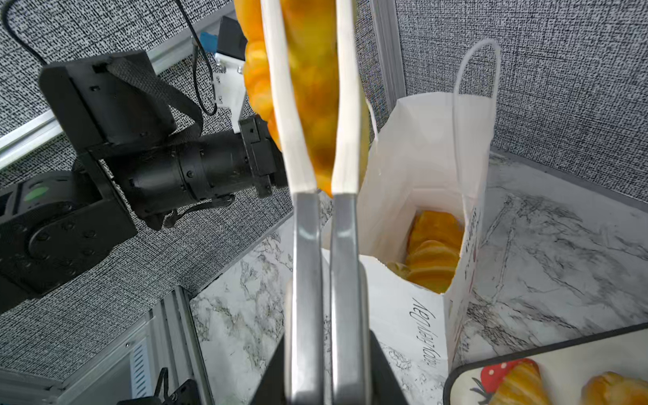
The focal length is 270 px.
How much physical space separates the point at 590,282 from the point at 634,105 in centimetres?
25.4

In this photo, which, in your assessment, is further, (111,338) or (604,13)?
(111,338)

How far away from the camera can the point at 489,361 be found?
34.9cm

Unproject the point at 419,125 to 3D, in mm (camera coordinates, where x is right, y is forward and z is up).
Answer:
(123, 333, 93)

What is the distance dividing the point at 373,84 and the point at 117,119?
637 millimetres

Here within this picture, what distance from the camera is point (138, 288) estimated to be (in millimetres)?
598

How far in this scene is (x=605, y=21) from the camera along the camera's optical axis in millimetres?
344

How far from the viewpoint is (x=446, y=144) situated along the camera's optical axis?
336 mm

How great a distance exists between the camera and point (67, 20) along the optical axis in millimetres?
367

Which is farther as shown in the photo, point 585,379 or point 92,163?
point 585,379

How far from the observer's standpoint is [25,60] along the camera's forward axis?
36.6 centimetres

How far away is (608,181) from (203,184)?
647 mm

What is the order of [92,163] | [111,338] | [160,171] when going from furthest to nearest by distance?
[111,338] → [160,171] → [92,163]

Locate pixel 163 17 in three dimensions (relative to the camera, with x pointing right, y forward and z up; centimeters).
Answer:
(-25.4, 41.8, 27.5)

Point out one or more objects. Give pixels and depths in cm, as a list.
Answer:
- strawberry-print tray (620, 351): 31.3 cm

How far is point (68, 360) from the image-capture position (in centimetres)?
58.3

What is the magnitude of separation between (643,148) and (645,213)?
9.5 centimetres

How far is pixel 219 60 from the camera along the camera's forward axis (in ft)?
0.784
